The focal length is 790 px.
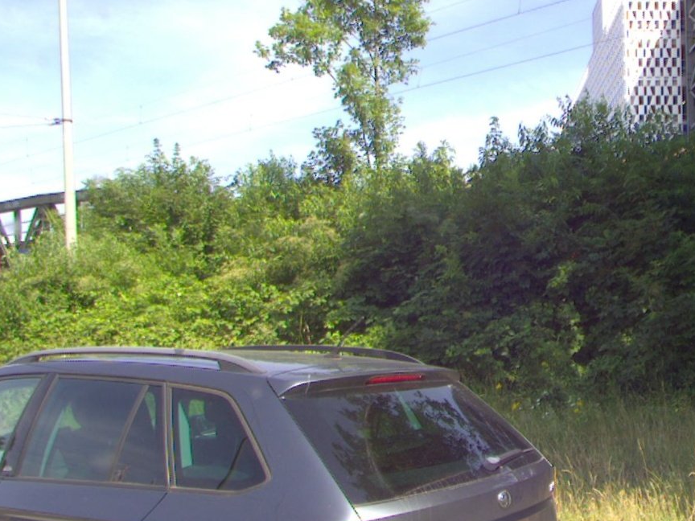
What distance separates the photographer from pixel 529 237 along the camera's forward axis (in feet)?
35.9

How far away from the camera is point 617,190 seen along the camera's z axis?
12.8m

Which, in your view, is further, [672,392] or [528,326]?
[528,326]

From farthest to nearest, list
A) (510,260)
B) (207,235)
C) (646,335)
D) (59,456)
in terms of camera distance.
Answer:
(207,235) > (510,260) > (646,335) > (59,456)

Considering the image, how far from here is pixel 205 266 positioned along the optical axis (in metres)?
21.3

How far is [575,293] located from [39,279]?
12.3 meters

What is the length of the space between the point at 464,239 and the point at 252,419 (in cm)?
975

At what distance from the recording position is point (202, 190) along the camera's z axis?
2618 cm

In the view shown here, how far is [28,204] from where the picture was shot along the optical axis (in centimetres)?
4616

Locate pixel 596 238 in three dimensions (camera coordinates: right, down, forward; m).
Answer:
(3.94, -0.36, 12.14)

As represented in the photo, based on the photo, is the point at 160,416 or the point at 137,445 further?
the point at 137,445

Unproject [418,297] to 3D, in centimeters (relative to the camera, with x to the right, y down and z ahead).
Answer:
(101, 49, 1114)

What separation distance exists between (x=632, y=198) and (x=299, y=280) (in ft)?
19.6

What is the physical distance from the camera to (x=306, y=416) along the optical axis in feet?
8.58

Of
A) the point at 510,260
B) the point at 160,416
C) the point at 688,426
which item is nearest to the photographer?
the point at 160,416

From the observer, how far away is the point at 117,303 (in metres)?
18.1

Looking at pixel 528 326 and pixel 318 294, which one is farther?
pixel 318 294

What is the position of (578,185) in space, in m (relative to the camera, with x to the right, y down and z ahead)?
(4.01, -1.29, 13.45)

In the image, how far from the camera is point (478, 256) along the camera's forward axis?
11.9 meters

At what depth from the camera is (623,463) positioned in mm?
7426

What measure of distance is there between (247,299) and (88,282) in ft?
16.7

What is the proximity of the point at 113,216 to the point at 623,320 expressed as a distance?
21.9 metres

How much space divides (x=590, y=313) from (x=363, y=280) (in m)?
4.15
